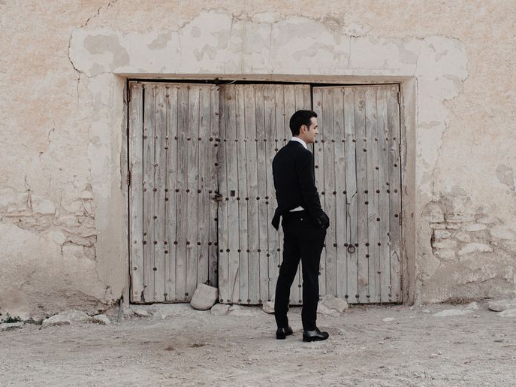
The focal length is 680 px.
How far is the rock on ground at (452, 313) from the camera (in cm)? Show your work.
Opposite edges: (433, 314), (471, 311)
True size ≈ 32.3 cm
Size in the image = sqrt((471 - 433)^2 + (314 - 311)^2) = 38 px
Depth = focal length * true size / size in the image = 680 * 32.3 / 38 = 578.0 cm
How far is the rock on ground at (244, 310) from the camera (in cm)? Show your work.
Opposite edges: (228, 308), (259, 312)
True size ≈ 28.7 cm
Size in the image = sqrt((259 - 228)^2 + (312 - 308)^2) = 31 px
Depth = focal length * true size / size in the image = 680 * 28.7 / 31 = 629.5 cm
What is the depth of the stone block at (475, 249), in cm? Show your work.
Opposite edges: (457, 252), (492, 248)
True size ≈ 32.0 cm
Size in the image = sqrt((492 - 457)^2 + (252 - 248)^2) = 35 px
Depth = focal length * true size / size in the image = 680 * 32.0 / 35 = 621.7 cm
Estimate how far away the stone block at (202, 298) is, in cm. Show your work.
Opposite edges: (209, 285), (199, 310)
True size ≈ 25.0 cm
Size in the image = sqrt((209 - 199)^2 + (310 - 285)^2) = 27 px
Depth = focal length * true size / size in the image = 680 * 25.0 / 27 = 629.6 cm
